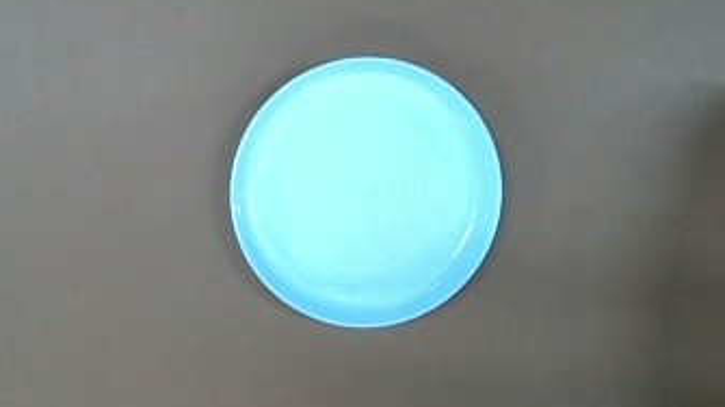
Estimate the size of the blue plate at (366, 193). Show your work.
Actual size ≈ 18.7 cm
Edges: (230, 192), (503, 192)
Size in pixels = 503 - 230 = 273 px
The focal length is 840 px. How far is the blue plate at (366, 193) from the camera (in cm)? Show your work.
Depth = focal length * actual size / size in pixels = 840 * 18.7 / 273 = 57.5 cm
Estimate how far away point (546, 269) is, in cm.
59.6
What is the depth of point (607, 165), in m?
0.58
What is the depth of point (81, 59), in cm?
59.3
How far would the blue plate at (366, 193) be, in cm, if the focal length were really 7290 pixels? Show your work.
Depth = focal length * actual size / size in pixels = 7290 * 18.7 / 273 = 499.4 cm
